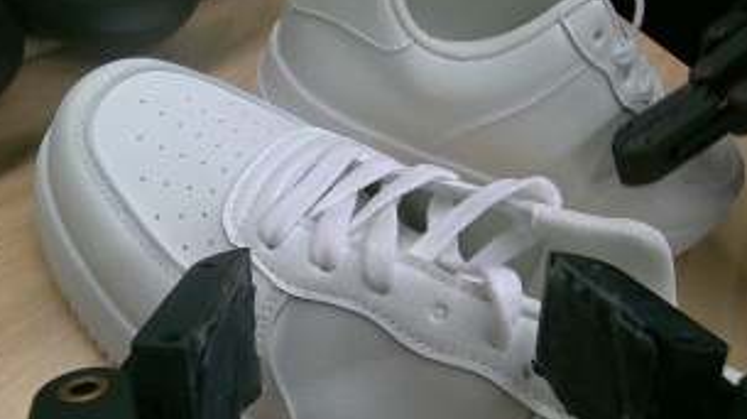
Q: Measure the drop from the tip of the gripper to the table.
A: The drop is 0.098 meters.
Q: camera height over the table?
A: The camera is at 0.186 meters.
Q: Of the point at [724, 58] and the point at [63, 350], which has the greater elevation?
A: It's the point at [724, 58].
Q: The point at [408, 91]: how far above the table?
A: It's 0.057 meters up.
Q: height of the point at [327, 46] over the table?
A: Its height is 0.053 meters.
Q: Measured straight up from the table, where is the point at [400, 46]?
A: Its height is 0.069 meters.
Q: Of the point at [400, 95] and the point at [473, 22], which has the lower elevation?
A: It's the point at [400, 95].
